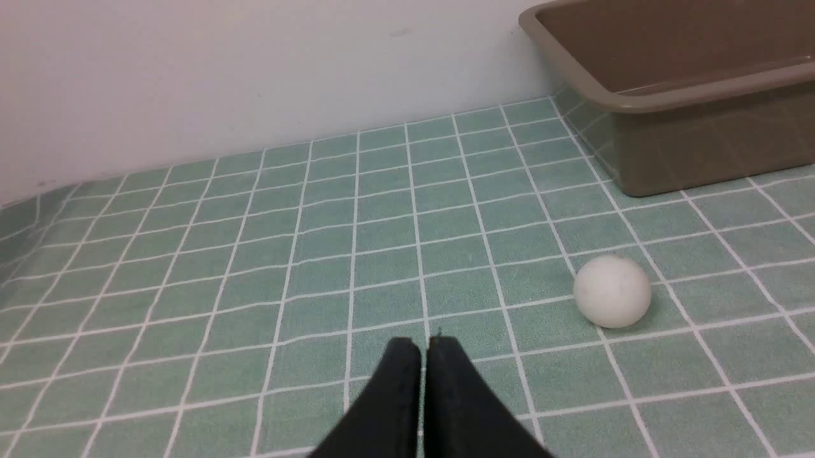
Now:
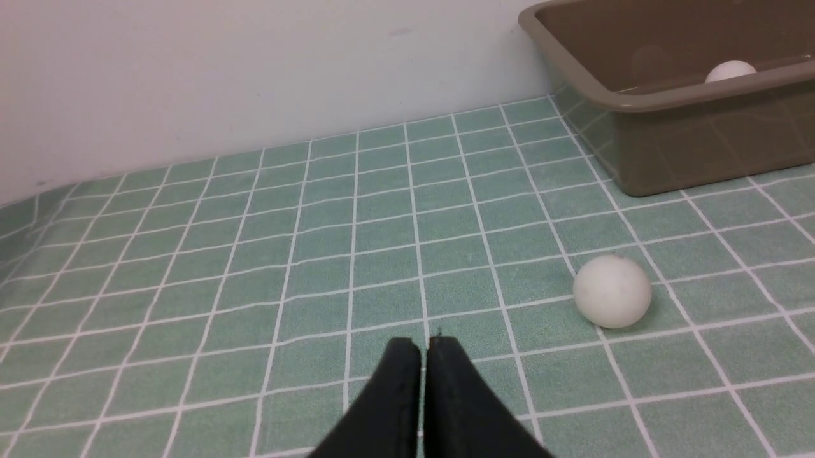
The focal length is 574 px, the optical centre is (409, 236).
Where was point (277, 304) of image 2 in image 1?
[278, 304]
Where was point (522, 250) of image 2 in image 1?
[522, 250]
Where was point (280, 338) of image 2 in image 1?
[281, 338]
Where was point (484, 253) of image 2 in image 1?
[484, 253]
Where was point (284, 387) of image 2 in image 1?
[285, 386]
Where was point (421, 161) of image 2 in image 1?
[421, 161]
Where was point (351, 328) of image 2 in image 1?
[352, 328]
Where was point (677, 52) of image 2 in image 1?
[678, 53]
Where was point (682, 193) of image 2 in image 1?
[683, 194]
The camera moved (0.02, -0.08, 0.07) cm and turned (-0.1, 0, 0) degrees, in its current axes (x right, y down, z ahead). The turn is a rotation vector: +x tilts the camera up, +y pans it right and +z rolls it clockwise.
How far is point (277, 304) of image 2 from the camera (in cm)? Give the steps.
Match in image 1: (278, 304)
Lens distortion: small
Without the rotation = (278, 304) rotated by (0.1, 0, 0) degrees = (278, 303)
Disparity in x = 278 - 277 = 1 px, too small to triangulate
Depth ~ 37.7 cm
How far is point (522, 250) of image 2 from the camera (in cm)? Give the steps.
Match in image 1: (522, 250)
Lens distortion: small
Without the rotation = (522, 250) rotated by (0.1, 0, 0) degrees = (522, 249)
Disparity in y = 249 - 250 = -1 px, too small to triangulate
Depth ~ 38.1 cm
